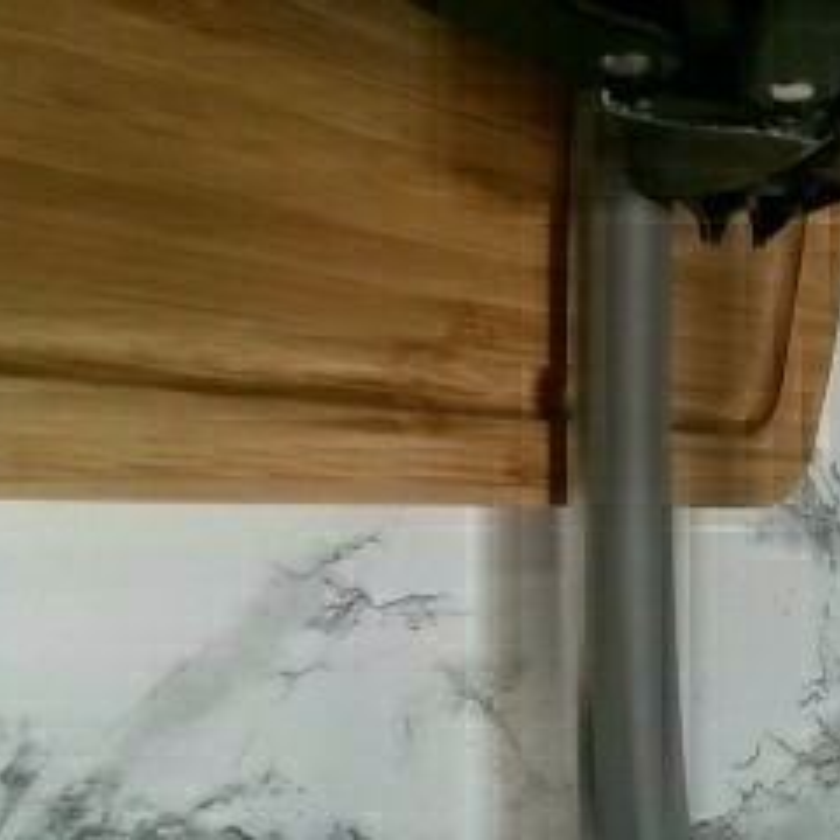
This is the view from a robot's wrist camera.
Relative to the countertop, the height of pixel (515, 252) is 2 cm.
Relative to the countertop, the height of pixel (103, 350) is 2 cm.
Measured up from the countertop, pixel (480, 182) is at 2 cm.
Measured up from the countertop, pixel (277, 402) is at 2 cm.
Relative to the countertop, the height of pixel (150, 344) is 2 cm.
